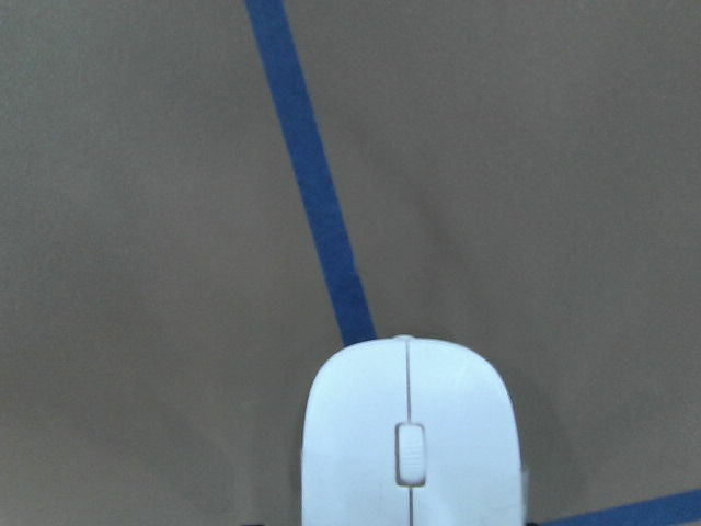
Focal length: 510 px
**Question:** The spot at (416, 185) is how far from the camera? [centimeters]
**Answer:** 14.8 centimeters

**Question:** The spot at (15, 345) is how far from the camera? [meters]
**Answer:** 0.165 meters

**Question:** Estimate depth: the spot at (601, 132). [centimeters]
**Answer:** 14.2 centimeters

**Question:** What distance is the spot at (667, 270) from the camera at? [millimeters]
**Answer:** 146 millimeters

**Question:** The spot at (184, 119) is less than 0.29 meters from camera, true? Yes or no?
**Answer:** Yes

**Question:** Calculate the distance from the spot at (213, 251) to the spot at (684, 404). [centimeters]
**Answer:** 14.9 centimeters

